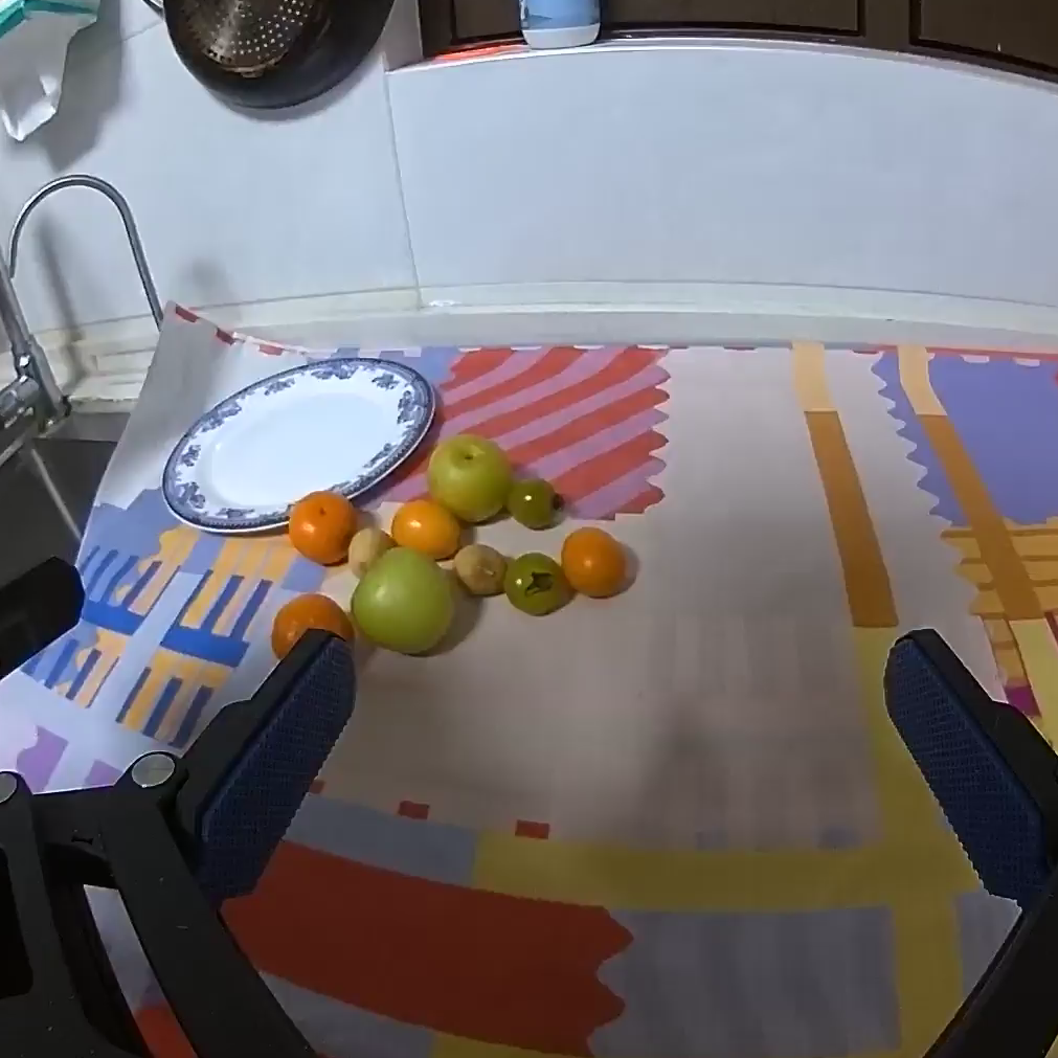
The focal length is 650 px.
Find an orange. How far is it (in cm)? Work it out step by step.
Pixel: (597, 563)
Edge pixels: (593, 527), (593, 597)
Size in the image = 597 - 527 = 70 px
Physical size ~ 3.4 cm
Distance from the camera = focal length * physical size / size in the image = 650 * 3.4 / 70 = 31.6 cm
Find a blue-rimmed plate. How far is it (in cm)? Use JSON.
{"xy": [340, 422], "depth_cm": 46.2}
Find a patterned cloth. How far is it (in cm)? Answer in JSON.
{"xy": [649, 837], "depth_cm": 21.4}
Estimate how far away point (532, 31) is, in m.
0.40
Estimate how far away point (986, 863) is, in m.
0.06
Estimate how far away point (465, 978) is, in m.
0.16
